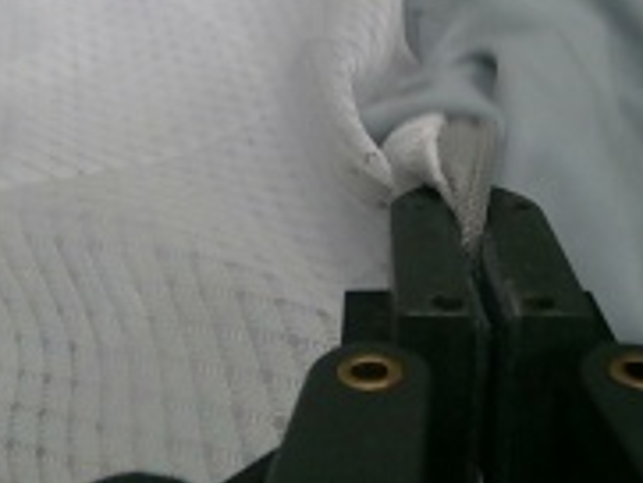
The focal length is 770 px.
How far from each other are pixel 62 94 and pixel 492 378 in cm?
18.1

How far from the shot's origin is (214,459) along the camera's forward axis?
6.49 inches

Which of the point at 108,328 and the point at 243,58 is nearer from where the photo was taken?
the point at 108,328

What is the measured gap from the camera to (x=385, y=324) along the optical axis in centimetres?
8.6

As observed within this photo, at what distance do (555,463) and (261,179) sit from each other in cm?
14.8

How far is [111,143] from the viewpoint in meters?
0.216

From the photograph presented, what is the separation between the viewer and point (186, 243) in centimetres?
19.8

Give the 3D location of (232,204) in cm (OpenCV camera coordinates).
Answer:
(-2.3, -1.0, 20.7)

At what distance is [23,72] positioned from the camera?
0.229m

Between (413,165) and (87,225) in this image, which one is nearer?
(413,165)

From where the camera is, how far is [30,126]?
21.8 centimetres

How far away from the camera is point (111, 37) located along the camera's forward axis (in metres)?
0.240

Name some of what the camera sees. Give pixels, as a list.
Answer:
- white mesh (417, 150)
- grey cloth (616, 115)

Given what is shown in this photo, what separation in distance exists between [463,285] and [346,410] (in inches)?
0.87

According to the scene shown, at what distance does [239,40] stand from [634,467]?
210 millimetres

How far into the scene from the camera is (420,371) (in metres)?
0.071

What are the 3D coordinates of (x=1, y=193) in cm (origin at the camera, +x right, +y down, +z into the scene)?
(-8.1, -1.3, 20.3)

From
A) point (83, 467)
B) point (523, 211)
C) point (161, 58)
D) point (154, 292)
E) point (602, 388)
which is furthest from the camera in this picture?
point (161, 58)
